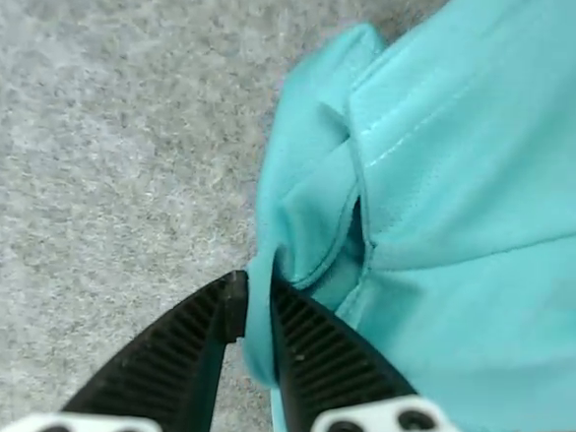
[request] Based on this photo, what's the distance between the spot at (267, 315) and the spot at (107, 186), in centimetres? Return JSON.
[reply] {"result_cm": 7.0}
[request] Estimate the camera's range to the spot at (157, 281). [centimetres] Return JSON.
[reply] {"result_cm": 16.2}
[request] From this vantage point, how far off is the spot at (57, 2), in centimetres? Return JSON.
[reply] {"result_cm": 12.3}
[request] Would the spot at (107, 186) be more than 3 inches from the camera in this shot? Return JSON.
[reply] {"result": true}
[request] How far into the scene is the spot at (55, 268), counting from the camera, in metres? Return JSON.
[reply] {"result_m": 0.158}
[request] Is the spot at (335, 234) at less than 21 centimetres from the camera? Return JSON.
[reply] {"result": true}
